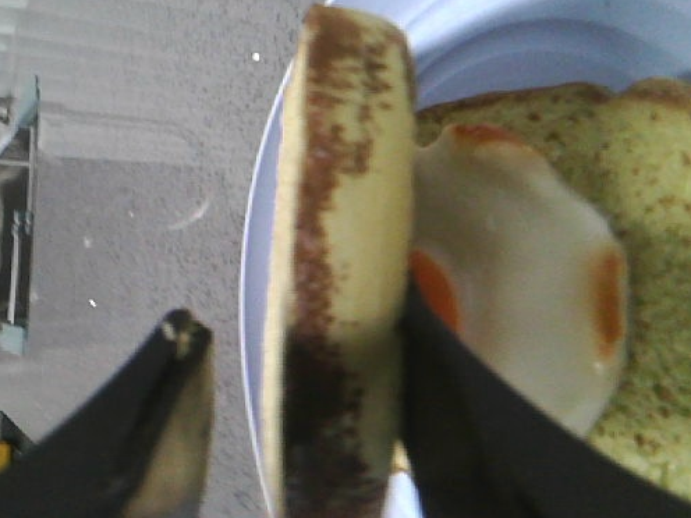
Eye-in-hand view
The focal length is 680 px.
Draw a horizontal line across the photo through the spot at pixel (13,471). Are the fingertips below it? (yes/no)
No.

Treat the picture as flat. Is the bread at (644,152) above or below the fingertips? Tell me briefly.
In the picture, the bread at (644,152) is above the fingertips.

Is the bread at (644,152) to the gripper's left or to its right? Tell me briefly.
Right for the bread at (644,152).

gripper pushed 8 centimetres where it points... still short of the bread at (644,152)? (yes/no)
no

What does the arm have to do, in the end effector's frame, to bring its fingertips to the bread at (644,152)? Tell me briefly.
It's 6.9 centimetres right, 2.6 centimetres up and 3.2 centimetres forward.

